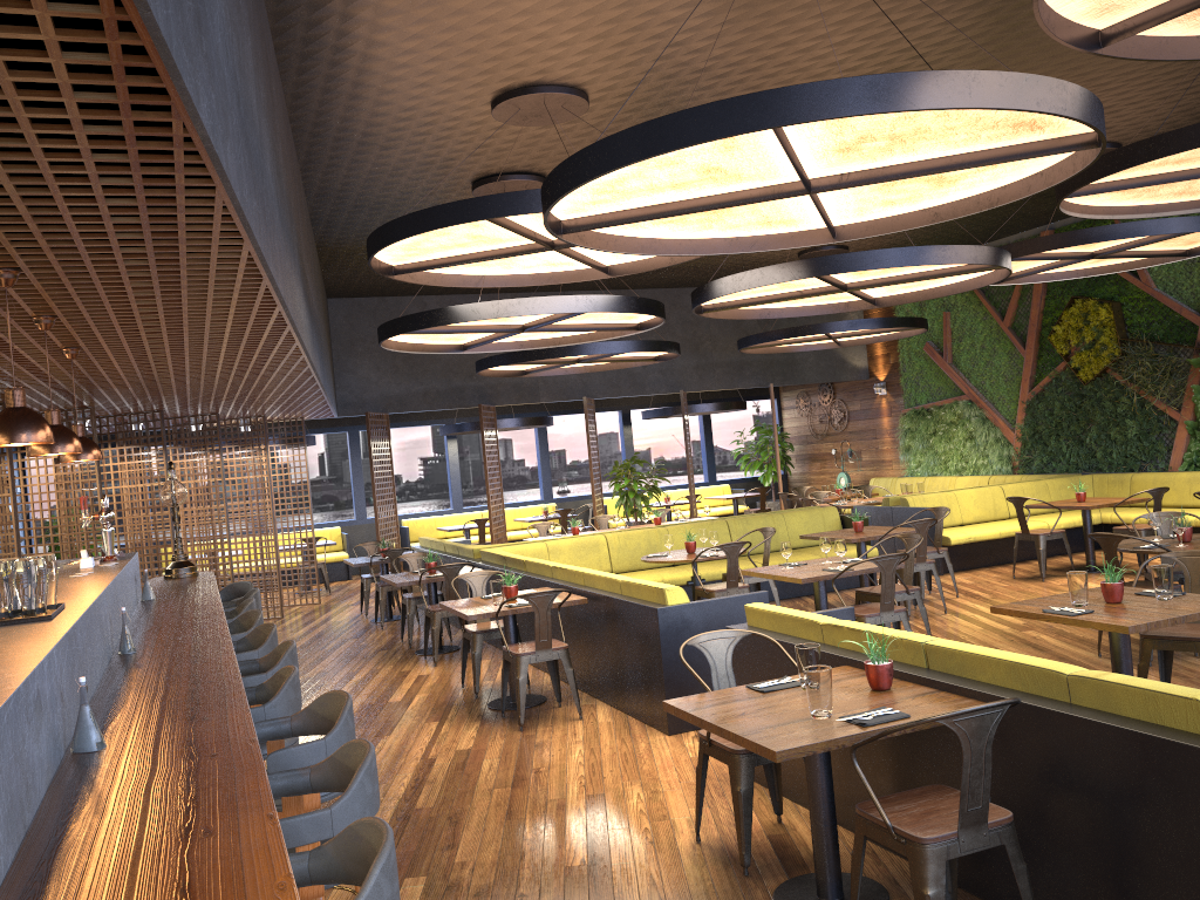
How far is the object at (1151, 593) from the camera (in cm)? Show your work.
Edge pixels: (1133, 592), (1183, 592)
Physical size ≈ 26.5 cm
Apparent size = 1183 - 1133 = 50 px
Focal length ≈ 1040 px
Depth = focal length × physical size / apparent size = 1040 × 26.5 / 50 = 551.2 cm
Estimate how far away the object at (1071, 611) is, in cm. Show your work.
Edge pixels: (1042, 609), (1093, 613)
Physical size ≈ 26.2 cm
Apparent size = √((1093 - 1042)² + (613 - 609)²) = 51 px
Depth = focal length × physical size / apparent size = 1040 × 26.2 / 51 = 534.3 cm
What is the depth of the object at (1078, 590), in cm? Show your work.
Edge pixels: (1076, 570), (1078, 607)
Physical size ≈ 19.8 cm
Apparent size = √((1078 - 1076)² + (607 - 570)²) = 37 px
Depth = focal length × physical size / apparent size = 1040 × 19.8 / 37 = 556.5 cm
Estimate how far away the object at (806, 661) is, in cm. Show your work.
Edge pixels: (797, 644), (805, 687)
Physical size ≈ 17.9 cm
Apparent size = √((805 - 797)² + (687 - 644)²) = 44 px
Depth = focal length × physical size / apparent size = 1040 × 17.9 / 44 = 423.1 cm
